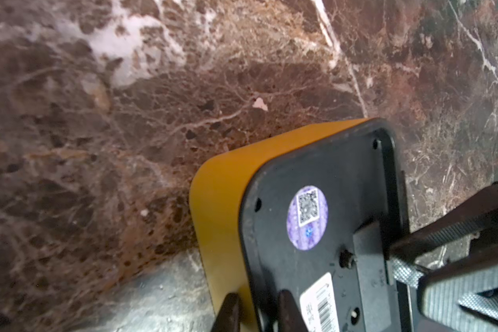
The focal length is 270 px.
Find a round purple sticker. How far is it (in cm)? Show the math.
Location: (307, 213)
Opposite edges: (303, 249), (311, 186)
Span in the image = sqrt((311 - 303)**2 + (249 - 186)**2) = 64 px
Actual span ~ 2.3 cm
Distance from the camera = focal length * actual span / span in the image = 270 * 2.3 / 64 = 9.7 cm
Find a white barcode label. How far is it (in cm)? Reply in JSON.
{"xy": [317, 298], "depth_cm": 10.8}
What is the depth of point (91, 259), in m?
0.093
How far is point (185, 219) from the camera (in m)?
0.112
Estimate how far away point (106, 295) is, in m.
0.096
